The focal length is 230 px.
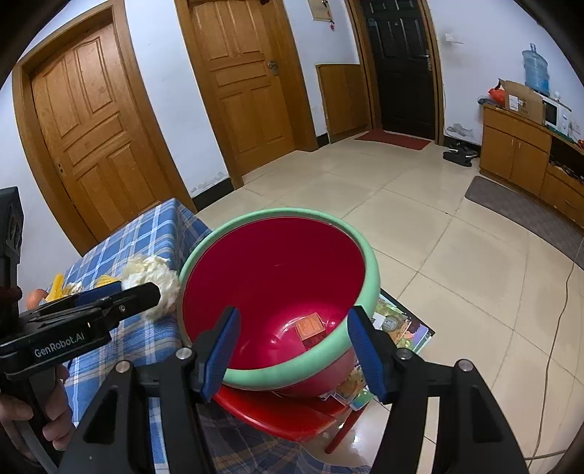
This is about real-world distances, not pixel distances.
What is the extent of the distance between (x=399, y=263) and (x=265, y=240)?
721 millimetres

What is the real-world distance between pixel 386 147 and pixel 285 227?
207.4 cm

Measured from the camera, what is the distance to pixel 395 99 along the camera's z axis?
1961 mm

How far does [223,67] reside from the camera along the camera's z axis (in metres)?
1.33

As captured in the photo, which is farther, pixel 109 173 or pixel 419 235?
pixel 109 173

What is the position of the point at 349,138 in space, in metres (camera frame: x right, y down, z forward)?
(0.648, -1.324, 2.268)

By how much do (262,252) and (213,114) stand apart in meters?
1.52

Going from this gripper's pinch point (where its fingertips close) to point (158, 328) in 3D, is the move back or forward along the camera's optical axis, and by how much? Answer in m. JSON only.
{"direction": "forward", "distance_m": 0.055}

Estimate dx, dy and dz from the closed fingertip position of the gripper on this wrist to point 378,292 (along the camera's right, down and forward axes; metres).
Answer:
(0.077, -0.001, 0.061)

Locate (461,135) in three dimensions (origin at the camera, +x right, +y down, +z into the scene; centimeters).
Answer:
(169.7, -118.5, 153.9)

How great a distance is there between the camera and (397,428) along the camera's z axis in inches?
1.66

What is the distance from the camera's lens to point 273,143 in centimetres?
202.3

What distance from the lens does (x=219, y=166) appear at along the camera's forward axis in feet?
5.21

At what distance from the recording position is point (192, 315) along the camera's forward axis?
0.27 m

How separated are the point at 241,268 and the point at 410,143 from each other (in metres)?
2.34

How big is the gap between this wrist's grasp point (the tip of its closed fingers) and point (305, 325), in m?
0.30

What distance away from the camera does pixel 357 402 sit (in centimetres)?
33.2

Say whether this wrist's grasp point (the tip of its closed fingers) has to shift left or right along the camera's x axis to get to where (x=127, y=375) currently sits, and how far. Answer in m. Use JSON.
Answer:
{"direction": "left", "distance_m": 0.061}

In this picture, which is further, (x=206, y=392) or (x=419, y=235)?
(x=419, y=235)

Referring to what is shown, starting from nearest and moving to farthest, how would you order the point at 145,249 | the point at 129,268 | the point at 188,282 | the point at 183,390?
the point at 183,390
the point at 129,268
the point at 188,282
the point at 145,249

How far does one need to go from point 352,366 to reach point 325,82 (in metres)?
2.38

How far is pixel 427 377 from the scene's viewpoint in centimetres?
5.9

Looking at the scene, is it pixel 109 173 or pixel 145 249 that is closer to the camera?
pixel 145 249

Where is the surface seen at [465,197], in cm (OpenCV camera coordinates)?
(110.9, -35.7, 108.5)

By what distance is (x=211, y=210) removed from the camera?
1616 millimetres

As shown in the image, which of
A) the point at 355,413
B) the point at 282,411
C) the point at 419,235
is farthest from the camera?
the point at 419,235

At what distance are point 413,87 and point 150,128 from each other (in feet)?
8.33
